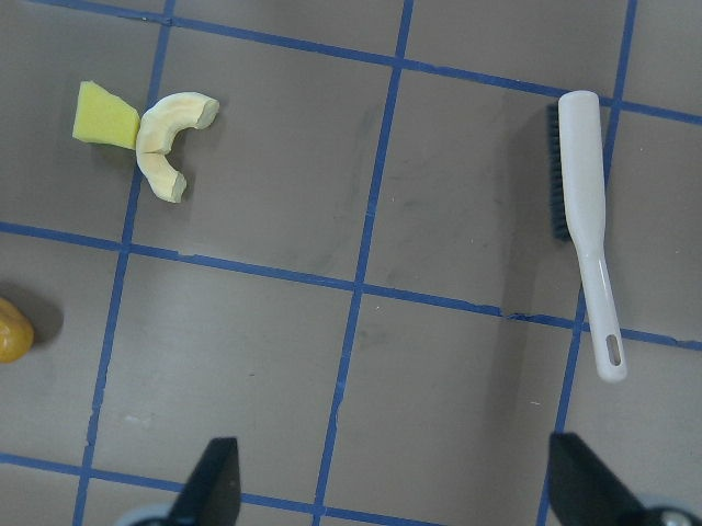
Operator: Depth of the beige brush at 587,220 from the viewer?
Robot: 493 millimeters.
Operator: What is the distance between the camera and the pale crescent rind at 170,137?
Robot: 510 millimeters.
Operator: what is distance of the spot at 34,500 to the camera
Robot: 529 millimeters.
Operator: how far away is the pale crescent rind at 170,137 from the beige brush at 587,220
Robot: 420 millimeters.
Operator: Estimate the camera's range to the spot at 676,241.
Robot: 545 millimeters.
Operator: the depth at the spot at 258,193?
Robot: 530 millimeters.
